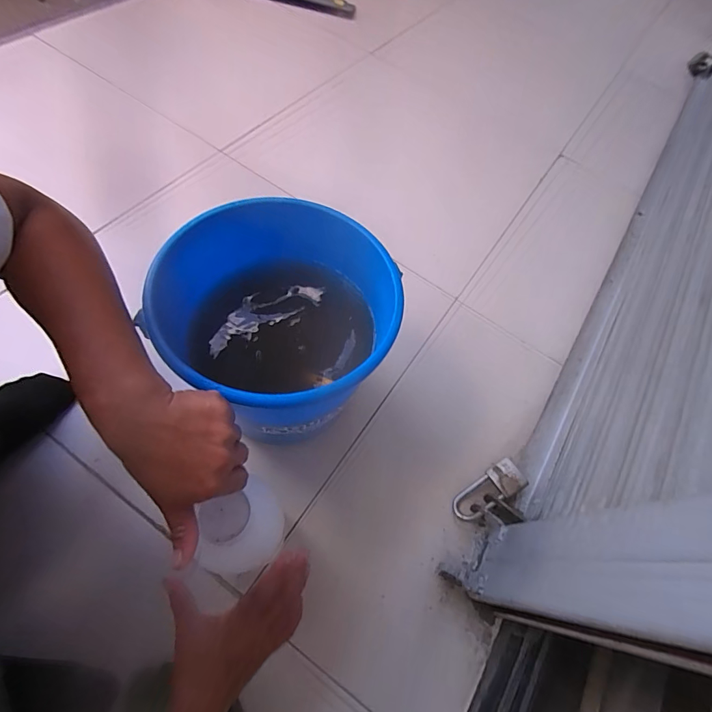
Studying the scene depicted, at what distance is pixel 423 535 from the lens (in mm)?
567

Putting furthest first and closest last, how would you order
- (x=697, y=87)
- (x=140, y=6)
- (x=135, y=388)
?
(x=697, y=87)
(x=140, y=6)
(x=135, y=388)

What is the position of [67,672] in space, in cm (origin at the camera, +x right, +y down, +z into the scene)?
(-34.1, 37.4, 46.6)

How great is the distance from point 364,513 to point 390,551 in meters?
0.061

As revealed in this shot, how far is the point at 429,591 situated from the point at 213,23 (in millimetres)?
1641

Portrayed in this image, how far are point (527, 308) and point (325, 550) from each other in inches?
35.31

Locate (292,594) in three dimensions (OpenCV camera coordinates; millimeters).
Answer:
(-62, 233, 385)

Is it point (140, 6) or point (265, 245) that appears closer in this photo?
point (265, 245)

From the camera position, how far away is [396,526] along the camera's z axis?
0.572 meters

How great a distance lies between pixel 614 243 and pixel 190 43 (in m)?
1.411

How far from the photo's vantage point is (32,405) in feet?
1.840

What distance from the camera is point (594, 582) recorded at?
1.091 feet

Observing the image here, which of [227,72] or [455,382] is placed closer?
[455,382]

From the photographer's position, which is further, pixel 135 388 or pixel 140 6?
pixel 140 6

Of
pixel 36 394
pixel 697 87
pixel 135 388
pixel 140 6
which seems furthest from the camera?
pixel 697 87

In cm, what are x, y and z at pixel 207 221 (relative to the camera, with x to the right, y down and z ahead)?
(-18.7, -17.0, 49.9)

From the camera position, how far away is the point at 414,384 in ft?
2.259

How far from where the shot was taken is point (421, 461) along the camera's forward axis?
2.033 feet

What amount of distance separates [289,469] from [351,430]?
112 millimetres

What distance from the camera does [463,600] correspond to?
532 millimetres

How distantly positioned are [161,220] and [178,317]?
0.432m

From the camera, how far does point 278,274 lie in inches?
21.49

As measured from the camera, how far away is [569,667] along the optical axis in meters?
0.525
